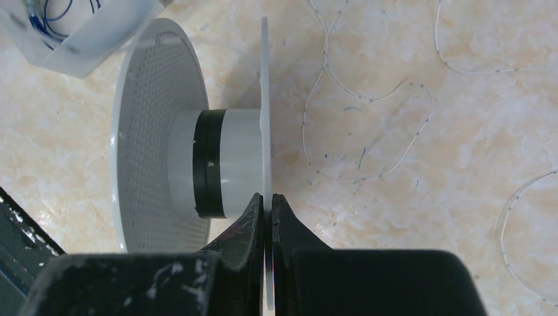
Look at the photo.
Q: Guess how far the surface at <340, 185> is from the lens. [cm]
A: 32
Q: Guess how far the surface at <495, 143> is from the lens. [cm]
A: 30
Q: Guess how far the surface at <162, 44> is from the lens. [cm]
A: 16
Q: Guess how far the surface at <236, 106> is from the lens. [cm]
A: 32
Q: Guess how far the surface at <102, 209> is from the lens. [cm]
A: 34
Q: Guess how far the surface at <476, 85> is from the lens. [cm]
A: 30
